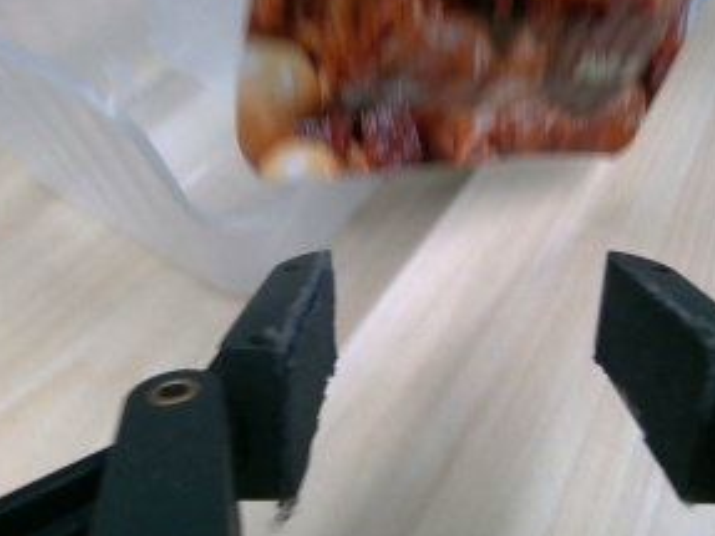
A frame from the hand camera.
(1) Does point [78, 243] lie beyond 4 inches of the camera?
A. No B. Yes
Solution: B
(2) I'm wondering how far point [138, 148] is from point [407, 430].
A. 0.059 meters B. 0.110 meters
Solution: B
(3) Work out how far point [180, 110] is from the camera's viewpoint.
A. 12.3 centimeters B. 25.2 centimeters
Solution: B
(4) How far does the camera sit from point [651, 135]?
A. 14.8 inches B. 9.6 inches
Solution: B
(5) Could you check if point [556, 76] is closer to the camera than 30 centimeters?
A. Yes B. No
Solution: A
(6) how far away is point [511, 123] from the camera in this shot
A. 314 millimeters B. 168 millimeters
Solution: B
